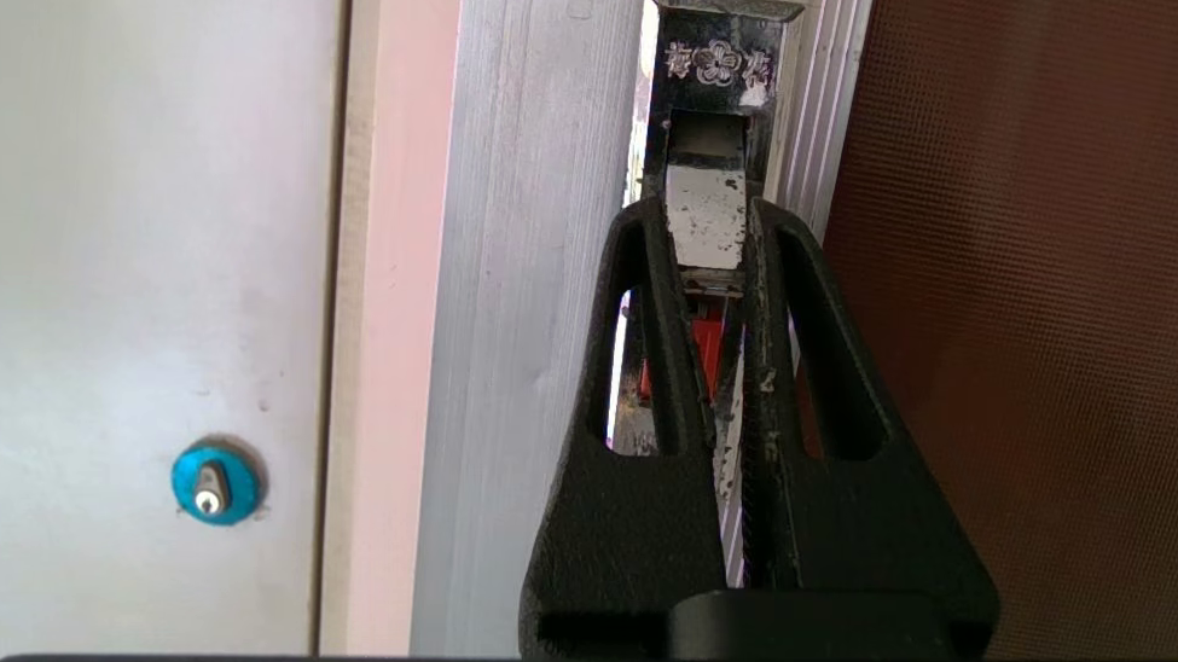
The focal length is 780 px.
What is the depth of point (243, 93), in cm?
40.5
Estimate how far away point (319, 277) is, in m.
0.42
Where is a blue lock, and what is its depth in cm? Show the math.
Position in the image: (218, 487)
Edge pixels: (172, 483), (260, 483)
Span in pixels = 260 - 172 = 88 px
Real span: about 5.3 cm
Distance from the camera = focal length * real span / span in pixels = 780 * 5.3 / 88 = 47.0 cm
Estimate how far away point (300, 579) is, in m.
0.46
